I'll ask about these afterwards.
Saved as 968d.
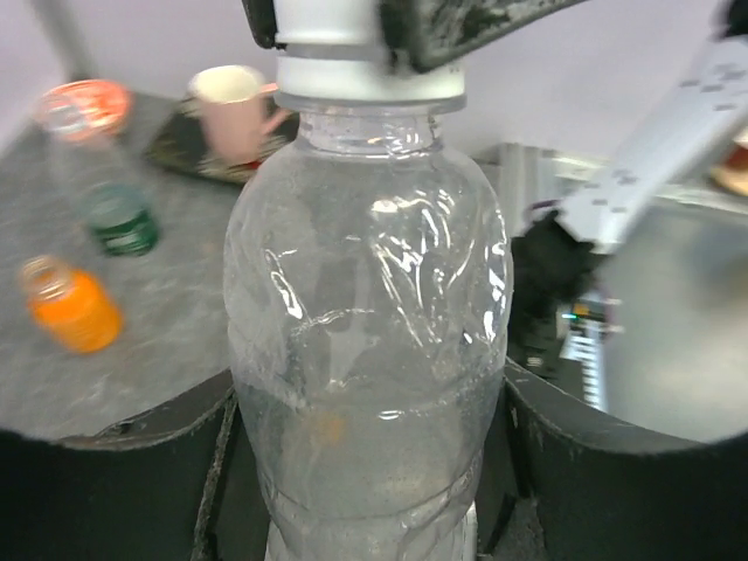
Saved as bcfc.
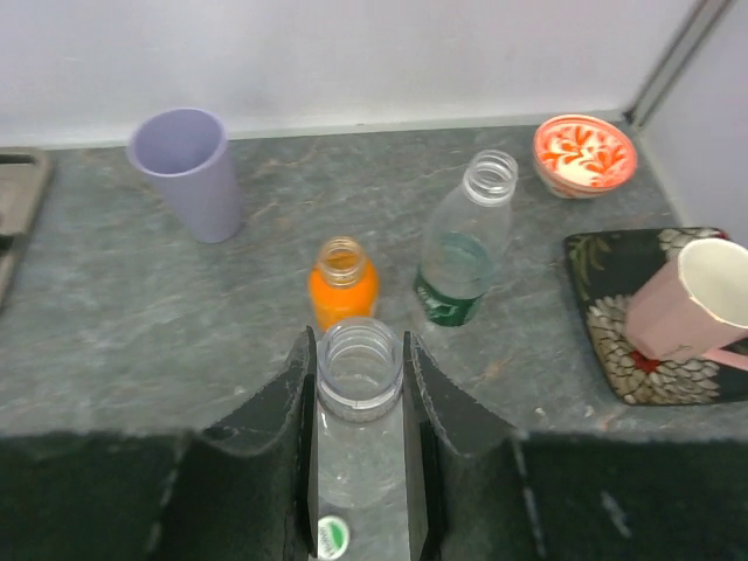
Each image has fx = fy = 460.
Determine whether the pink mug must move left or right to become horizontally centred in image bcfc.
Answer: left
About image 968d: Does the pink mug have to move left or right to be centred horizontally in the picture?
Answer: right
